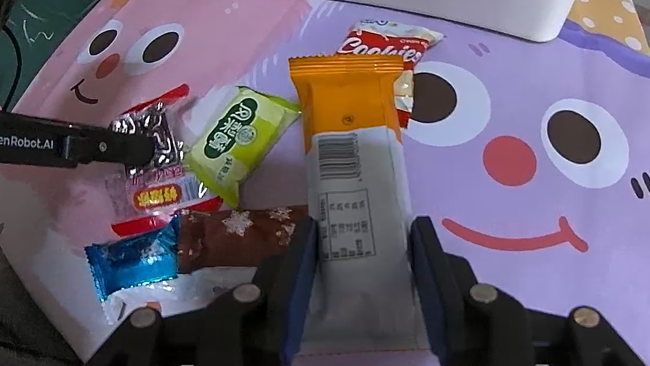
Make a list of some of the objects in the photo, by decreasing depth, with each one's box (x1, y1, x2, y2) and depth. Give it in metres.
red and clear snack packet: [337, 20, 443, 128]; 0.234 m
green snack packet: [183, 86, 300, 208]; 0.196 m
red and clear snack packet: [105, 85, 223, 237]; 0.181 m

